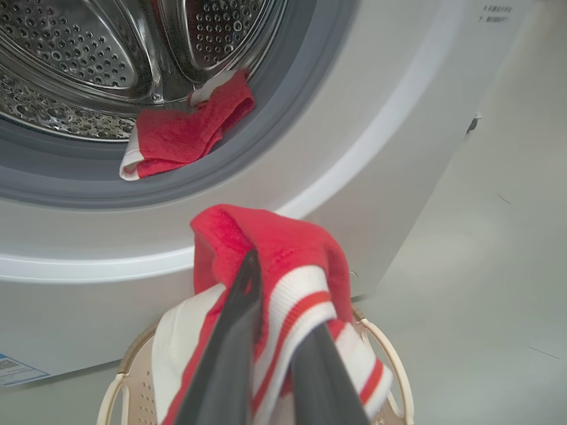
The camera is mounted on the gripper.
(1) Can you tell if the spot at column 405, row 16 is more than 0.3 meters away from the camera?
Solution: No
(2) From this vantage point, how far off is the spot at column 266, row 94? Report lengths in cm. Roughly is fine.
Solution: 19 centimeters
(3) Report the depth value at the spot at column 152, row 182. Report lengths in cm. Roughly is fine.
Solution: 21 centimeters
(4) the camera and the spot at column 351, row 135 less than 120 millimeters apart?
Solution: No
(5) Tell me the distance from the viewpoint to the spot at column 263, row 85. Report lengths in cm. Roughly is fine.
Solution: 20 centimeters
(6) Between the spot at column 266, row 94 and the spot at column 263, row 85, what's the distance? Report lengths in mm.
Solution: 12 millimeters
